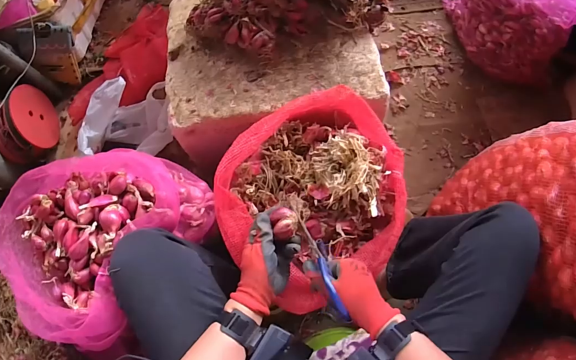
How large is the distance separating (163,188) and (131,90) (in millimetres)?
594

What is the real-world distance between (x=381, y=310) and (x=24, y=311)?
55.8 cm

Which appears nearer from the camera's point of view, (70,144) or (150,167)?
(150,167)

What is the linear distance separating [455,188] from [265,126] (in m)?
0.537

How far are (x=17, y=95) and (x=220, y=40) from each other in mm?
787

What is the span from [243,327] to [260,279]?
7.1cm

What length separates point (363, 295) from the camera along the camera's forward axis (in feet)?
1.332

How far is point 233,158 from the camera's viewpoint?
527 millimetres

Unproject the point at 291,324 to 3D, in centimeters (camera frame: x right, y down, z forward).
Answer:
(1.7, 37.3, 82.1)

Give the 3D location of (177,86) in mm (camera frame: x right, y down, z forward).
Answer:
(-227, -200, 667)

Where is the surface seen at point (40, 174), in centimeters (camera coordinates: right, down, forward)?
(-43.7, -1.5, 48.5)

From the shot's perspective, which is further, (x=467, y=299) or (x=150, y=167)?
(x=150, y=167)

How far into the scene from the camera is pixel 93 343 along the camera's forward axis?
441 mm

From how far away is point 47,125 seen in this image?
96.3cm

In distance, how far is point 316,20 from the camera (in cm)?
67.5

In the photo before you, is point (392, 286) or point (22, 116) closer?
point (392, 286)

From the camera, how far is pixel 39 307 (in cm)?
41.6

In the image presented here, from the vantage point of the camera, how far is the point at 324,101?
60.6cm

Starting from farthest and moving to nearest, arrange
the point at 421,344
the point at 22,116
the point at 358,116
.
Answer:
the point at 22,116
the point at 358,116
the point at 421,344

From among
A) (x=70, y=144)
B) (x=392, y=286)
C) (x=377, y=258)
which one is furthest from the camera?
(x=70, y=144)

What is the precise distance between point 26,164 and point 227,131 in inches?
32.32

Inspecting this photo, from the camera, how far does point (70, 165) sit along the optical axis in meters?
0.518

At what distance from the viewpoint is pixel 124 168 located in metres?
0.555
